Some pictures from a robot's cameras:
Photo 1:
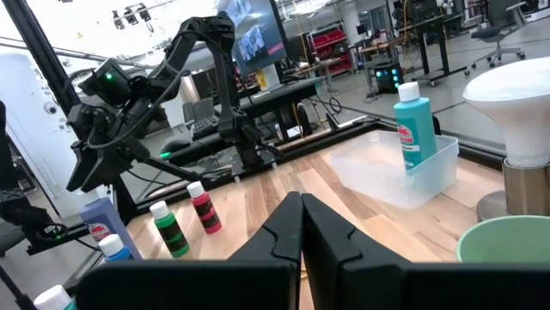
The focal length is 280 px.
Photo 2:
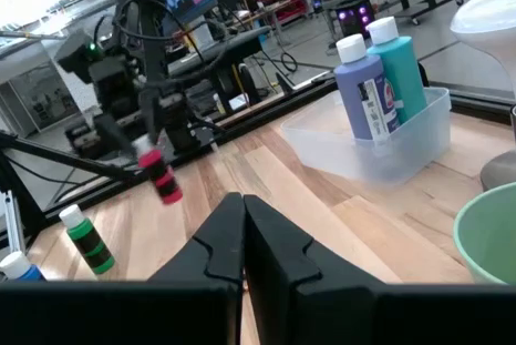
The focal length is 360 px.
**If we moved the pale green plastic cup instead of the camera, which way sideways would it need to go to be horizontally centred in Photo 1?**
Left

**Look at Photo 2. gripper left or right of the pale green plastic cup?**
Left

